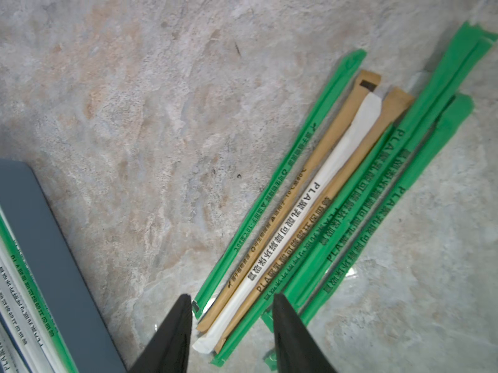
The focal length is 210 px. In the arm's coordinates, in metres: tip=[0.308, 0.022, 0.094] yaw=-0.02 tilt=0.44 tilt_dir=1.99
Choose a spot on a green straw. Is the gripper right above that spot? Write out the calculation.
Green straw: at (352, 61)
Spot straight below the gripper: (260, 247)
Error right in the picture ≈ 0.063 m
Error up in the picture ≈ 0.129 m
Picture right, in the arm's axes = (cos(yaw), sin(yaw)) = (cos(-0.02), sin(-0.02)) = (1.000, -0.020)
Picture up, in the arm's axes = (-sin(yaw), cos(yaw)) = (0.020, 1.000)
Move = error right × picture right + error up × picture up = 0.063 × (1.000, -0.020) + 0.129 × (0.020, 1.000) = (0.066, 0.128) m
Goal = tip + move = (0.308, 0.022) + (0.066, 0.128) = (0.374, 0.150) m
Length of the move = √(0.066² + 0.128²) = 0.144 m
Lined up (within 0.02 m)? 0.144 ≥ 0.02, so no
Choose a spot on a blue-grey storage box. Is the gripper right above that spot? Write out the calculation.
Blue-grey storage box: at (9, 176)
Spot straight below the gripper: (260, 247)
Error right in the picture ≈ -0.226 m
Error up in the picture ≈ 0.051 m
Picture right, in the arm's axes = (cos(yaw), sin(yaw)) = (cos(-0.02), sin(-0.02)) = (1.000, -0.020)
Picture up, in the arm's axes = (-sin(yaw), cos(yaw)) = (0.020, 1.000)
Move = error right × picture right + error up × picture up = -0.226 × (1.000, -0.020) + 0.051 × (0.020, 1.000) = (-0.225, 0.056) m
Goal = tip + move = (0.308, 0.022) + (-0.225, 0.056) = (0.083, 0.078) m
Length of the move = √((-0.225)² + 0.056²) = 0.232 m
Lined up (within 0.02 m)? 0.232 ≥ 0.02, so no
